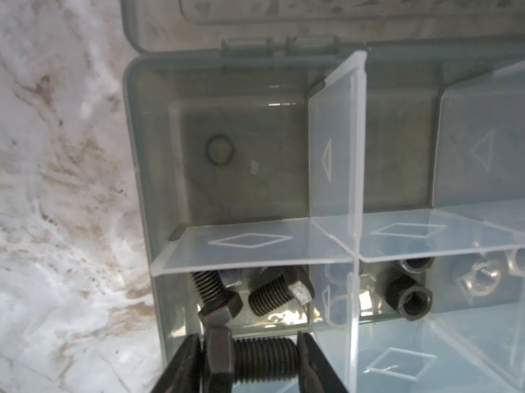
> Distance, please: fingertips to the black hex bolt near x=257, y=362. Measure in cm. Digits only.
0.8
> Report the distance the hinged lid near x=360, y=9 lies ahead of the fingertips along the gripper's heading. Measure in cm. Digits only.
9.3
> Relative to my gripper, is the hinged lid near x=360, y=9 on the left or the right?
right
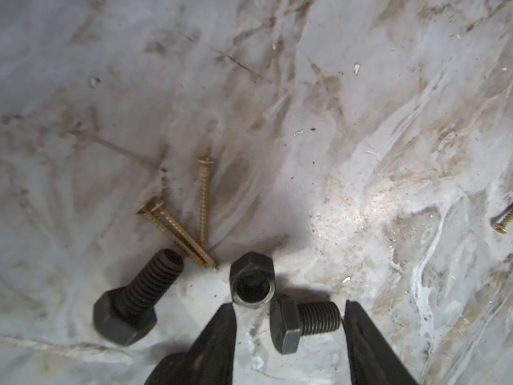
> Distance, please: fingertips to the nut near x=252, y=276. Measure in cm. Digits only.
2.6
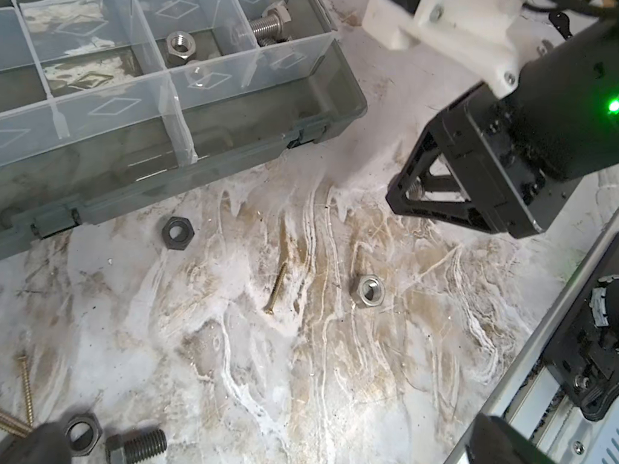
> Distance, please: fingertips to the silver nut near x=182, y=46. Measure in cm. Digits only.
32.1
